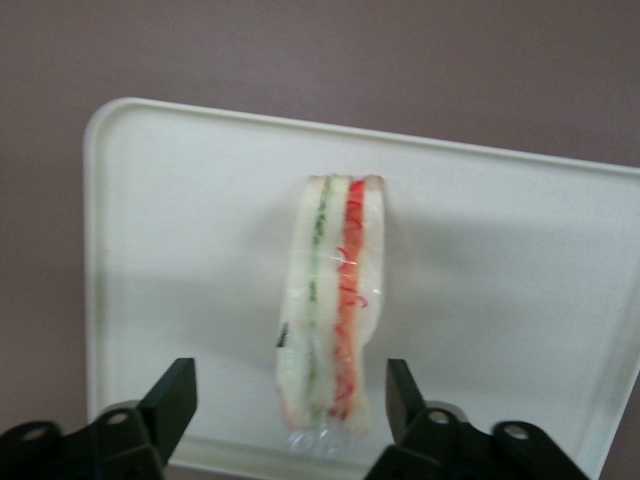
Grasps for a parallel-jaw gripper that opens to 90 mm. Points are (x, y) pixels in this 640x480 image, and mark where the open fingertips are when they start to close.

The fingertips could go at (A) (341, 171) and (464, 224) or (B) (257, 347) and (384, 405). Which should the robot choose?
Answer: B

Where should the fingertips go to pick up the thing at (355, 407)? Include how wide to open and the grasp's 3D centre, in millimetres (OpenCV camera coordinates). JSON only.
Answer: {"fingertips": [[268, 289], [398, 302]], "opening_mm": 73, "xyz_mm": [6, 28, 217]}

